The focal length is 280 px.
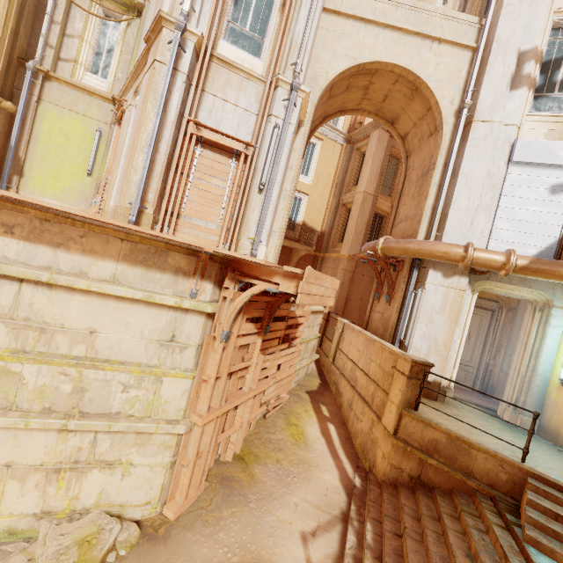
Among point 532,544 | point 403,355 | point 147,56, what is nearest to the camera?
point 532,544

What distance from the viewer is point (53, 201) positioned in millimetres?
9984

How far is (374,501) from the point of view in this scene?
238 inches

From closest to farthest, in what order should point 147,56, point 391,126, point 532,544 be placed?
point 532,544 → point 147,56 → point 391,126

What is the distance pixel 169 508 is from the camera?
198 inches

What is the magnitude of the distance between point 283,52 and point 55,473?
10.1 m

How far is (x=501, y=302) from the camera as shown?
965 centimetres

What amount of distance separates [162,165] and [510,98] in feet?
31.3

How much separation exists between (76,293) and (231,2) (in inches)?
312

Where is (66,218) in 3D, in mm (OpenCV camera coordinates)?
(-3244, -949, 4246)

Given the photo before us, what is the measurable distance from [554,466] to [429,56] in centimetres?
1080

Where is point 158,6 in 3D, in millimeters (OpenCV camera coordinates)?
(-3831, -8583, 8789)

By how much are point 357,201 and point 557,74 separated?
32.2 ft

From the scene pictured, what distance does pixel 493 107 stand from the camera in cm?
786

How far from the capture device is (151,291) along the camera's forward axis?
475 centimetres

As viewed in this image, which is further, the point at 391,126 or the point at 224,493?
the point at 391,126

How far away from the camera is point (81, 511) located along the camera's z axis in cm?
468

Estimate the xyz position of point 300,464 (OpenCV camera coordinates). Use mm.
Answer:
(474, 4597, 7055)

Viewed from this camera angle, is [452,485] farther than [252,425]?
No

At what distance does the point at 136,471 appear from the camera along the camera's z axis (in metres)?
4.92

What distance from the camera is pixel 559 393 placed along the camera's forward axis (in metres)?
6.89

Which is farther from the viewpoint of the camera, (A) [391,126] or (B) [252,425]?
(A) [391,126]

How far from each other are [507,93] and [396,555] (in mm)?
11100
